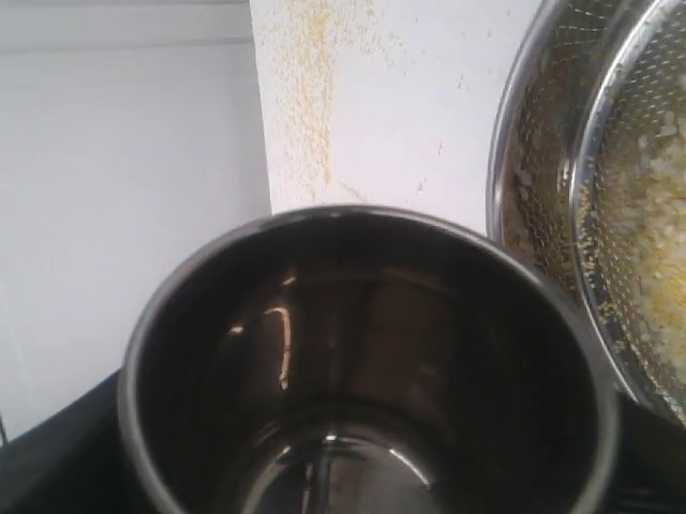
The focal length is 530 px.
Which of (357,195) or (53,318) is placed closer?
(357,195)

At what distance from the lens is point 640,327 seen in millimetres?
198

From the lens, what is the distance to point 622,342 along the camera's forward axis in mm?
204

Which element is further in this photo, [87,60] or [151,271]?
[151,271]

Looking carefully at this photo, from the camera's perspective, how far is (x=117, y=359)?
3.306ft

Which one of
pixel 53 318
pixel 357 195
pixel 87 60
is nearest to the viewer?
pixel 357 195

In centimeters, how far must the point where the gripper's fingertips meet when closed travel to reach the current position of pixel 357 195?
28.8

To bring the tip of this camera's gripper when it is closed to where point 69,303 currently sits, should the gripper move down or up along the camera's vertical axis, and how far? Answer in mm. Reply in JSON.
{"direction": "down", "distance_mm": 93}

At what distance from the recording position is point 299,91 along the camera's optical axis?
1.506 feet

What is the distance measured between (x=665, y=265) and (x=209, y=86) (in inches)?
34.72

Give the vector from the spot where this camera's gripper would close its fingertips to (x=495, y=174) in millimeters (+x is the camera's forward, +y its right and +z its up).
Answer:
(71, 54, 53)

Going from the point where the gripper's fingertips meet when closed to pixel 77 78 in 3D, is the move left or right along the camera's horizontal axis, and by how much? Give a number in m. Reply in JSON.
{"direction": "left", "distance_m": 0.422}

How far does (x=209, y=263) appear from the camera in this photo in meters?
0.096

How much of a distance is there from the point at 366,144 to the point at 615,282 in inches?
8.20

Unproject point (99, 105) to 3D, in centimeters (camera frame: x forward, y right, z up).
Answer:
(87.5, -39.8, 21.0)

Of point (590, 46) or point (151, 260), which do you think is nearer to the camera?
point (590, 46)

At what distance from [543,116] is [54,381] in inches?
40.33

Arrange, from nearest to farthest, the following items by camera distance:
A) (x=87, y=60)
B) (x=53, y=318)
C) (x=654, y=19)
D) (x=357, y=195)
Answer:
(x=654, y=19) < (x=357, y=195) < (x=87, y=60) < (x=53, y=318)

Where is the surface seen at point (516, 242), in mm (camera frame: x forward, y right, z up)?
(205, 68, -4)

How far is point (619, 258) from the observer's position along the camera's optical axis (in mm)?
199

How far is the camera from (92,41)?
845 millimetres

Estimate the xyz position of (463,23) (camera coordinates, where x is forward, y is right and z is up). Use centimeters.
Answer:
(26.2, 6.0, 10.3)

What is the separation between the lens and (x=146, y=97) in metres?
0.904

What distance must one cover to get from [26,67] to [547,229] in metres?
0.862

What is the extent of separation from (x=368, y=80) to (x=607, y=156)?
0.193m

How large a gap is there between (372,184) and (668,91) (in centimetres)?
22.3

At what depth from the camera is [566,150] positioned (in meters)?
0.200
